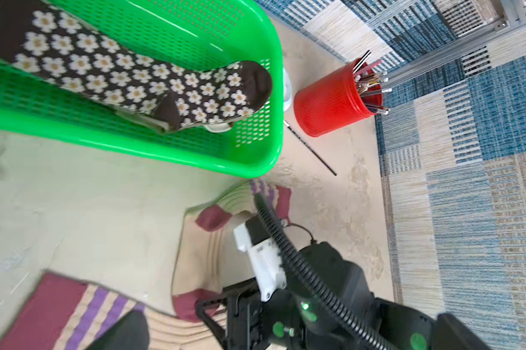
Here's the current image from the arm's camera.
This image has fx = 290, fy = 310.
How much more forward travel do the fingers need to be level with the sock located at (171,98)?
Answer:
0.296 m
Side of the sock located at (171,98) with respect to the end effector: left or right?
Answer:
Left
